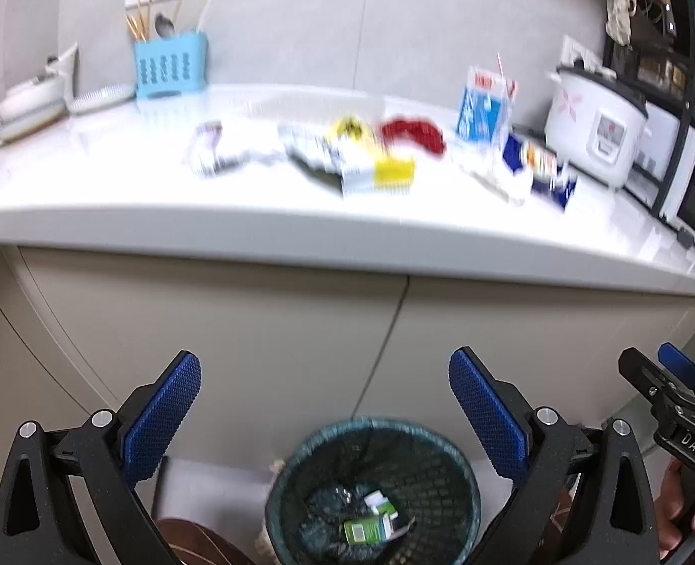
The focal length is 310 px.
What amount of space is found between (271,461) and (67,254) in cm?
55.7

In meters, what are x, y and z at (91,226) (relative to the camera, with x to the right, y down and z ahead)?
(-0.177, -0.038, 0.159)

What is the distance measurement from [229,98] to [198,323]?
38.4 centimetres

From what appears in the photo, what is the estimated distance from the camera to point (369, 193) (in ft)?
0.629

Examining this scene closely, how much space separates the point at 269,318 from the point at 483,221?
0.182 meters

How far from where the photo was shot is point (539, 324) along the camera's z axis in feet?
0.939

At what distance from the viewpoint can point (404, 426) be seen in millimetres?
407

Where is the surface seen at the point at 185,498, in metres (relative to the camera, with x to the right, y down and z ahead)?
(-0.388, 0.550, 0.557)

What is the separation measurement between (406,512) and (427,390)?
0.313 metres

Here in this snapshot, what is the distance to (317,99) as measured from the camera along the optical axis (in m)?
0.450

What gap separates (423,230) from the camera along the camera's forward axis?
184 millimetres

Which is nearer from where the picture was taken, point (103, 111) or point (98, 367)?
point (98, 367)

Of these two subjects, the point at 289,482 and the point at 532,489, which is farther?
the point at 289,482

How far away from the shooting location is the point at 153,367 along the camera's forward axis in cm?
30.4

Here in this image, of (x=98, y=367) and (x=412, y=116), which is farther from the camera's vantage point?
(x=412, y=116)

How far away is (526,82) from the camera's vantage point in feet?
1.803

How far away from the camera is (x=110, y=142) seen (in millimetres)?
242

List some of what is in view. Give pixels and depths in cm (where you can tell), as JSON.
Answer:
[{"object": "blue utensil holder", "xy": [170, 65], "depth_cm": 42.7}, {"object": "green-and-white carton", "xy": [369, 526], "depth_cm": 42.9}, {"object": "red wrapper", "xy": [412, 133], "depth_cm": 29.8}, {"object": "white counter", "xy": [226, 221], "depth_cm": 17.0}, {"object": "dark green mesh bin", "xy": [452, 473]}, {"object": "crumpled white wrapper", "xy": [226, 148], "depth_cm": 22.0}]
